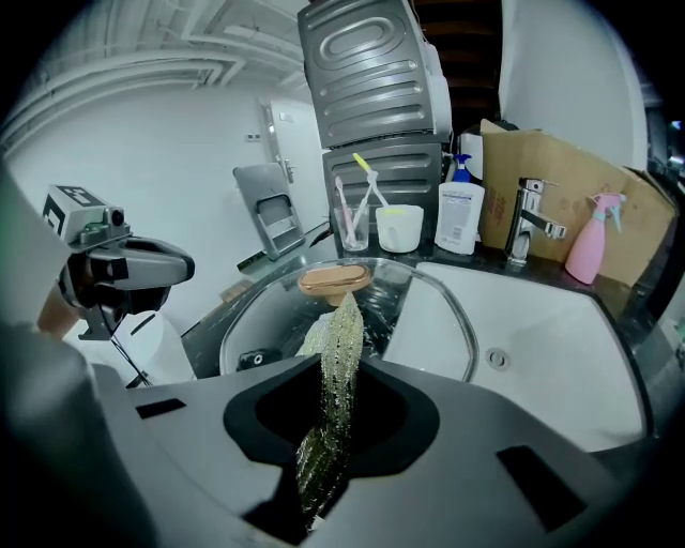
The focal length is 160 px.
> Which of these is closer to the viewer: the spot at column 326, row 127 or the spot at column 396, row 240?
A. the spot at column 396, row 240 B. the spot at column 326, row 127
A. the spot at column 396, row 240
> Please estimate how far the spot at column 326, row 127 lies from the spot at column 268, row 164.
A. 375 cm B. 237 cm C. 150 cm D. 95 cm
C. 150 cm
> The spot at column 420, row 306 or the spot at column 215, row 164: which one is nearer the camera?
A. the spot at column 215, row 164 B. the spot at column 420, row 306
B. the spot at column 420, row 306
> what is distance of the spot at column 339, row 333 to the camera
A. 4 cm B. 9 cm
B. 9 cm
